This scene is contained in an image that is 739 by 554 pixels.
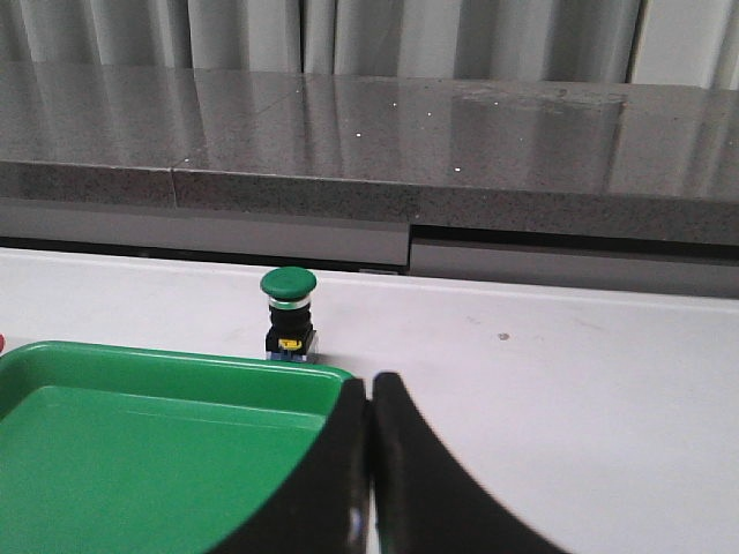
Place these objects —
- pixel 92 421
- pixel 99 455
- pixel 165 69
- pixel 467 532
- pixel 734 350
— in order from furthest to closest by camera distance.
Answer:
pixel 165 69
pixel 734 350
pixel 92 421
pixel 99 455
pixel 467 532

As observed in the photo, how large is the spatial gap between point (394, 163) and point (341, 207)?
0.083m

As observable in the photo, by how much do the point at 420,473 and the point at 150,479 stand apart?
0.299m

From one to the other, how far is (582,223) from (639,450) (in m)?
0.210

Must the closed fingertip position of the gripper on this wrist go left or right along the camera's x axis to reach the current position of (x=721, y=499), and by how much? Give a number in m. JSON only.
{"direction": "right", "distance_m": 0.199}

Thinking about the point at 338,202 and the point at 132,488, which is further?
the point at 338,202

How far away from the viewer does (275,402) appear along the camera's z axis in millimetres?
382

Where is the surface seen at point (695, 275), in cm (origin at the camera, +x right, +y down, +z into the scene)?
(30.2, 1.1, 52.6)

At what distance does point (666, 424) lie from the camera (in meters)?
0.380

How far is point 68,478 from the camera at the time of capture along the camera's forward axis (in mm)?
328

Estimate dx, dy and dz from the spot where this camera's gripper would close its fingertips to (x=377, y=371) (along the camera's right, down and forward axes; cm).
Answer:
(0.5, 4.9, 30.9)

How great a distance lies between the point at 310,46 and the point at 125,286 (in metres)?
0.764

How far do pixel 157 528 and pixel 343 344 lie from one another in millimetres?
195

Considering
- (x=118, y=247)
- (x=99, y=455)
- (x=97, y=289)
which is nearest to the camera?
(x=99, y=455)

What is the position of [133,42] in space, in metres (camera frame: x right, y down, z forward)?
(-0.480, -0.457, 1.184)

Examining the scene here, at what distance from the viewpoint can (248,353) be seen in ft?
1.452

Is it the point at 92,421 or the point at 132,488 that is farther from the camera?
the point at 92,421

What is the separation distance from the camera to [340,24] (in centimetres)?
110.7

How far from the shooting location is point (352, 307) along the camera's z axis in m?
0.506

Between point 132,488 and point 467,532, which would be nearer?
point 467,532

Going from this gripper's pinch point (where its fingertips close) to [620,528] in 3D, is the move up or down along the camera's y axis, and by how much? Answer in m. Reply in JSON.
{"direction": "down", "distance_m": 0.110}

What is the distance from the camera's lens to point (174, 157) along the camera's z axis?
574 mm

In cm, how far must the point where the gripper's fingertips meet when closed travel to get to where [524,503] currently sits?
24.4

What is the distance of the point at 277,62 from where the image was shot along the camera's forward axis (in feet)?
3.772

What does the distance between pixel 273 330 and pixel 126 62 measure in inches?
40.22

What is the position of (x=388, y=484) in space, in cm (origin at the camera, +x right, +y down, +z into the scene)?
(0.3, 3.0, 7.8)

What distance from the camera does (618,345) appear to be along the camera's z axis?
0.460m
